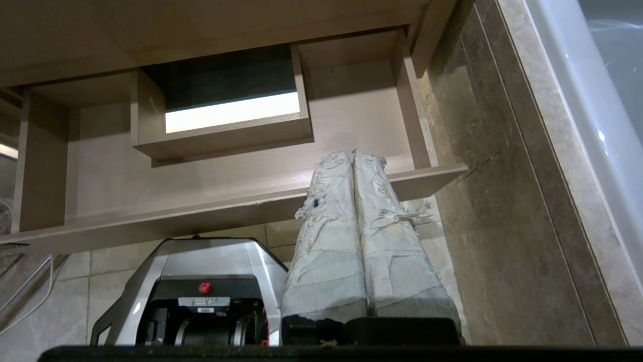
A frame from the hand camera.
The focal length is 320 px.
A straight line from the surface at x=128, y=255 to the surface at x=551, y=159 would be 44.5 inches long.
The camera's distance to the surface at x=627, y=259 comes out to 17.4 inches.
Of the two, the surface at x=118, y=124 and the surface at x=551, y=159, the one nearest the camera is the surface at x=551, y=159.
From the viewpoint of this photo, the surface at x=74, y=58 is 25.5 inches away.
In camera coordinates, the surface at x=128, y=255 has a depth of 39.8 inches.
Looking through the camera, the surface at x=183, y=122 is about 35.1 inches away.
